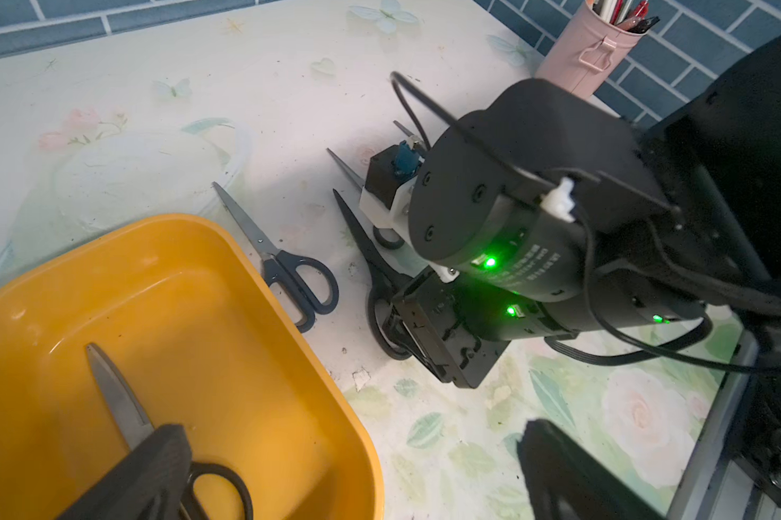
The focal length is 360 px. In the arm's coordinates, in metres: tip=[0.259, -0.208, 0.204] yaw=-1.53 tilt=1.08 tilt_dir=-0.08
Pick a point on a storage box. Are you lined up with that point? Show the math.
Storage box: pixel (98, 248)
Spot straight below the gripper: (296, 458)
Offset right in the image: about -0.148 m
Offset up in the image: about 0.109 m
Image right, in the arm's axes = (cos(yaw), sin(yaw)) = (cos(-1.53), sin(-1.53)) = (0.041, -0.999)
Image up, in the arm's axes = (-sin(yaw), cos(yaw)) = (0.999, 0.041)
Move = offset right * image right + offset up * image up = -0.148 * (0.041, -0.999) + 0.109 * (0.999, 0.041) = (0.103, 0.152) m
Goal = tip + move = (0.259, -0.208) + (0.103, 0.152) = (0.362, -0.056) m
Length of the move = sqrt(0.103^2 + 0.152^2) = 0.184 m
Lined up (within 0.02 m)? 0.184 >= 0.02, so no
